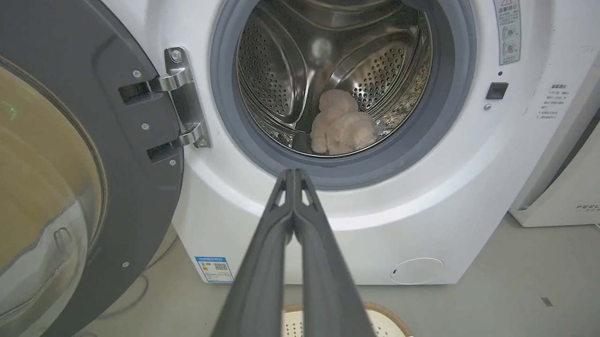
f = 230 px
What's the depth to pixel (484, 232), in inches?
16.5 inches
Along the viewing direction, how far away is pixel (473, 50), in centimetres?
26.5 centimetres
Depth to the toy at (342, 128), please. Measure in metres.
0.538 metres
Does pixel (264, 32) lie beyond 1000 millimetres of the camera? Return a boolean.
false
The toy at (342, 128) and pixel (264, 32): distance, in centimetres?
33.4 centimetres
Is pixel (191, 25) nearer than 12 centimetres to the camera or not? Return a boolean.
false
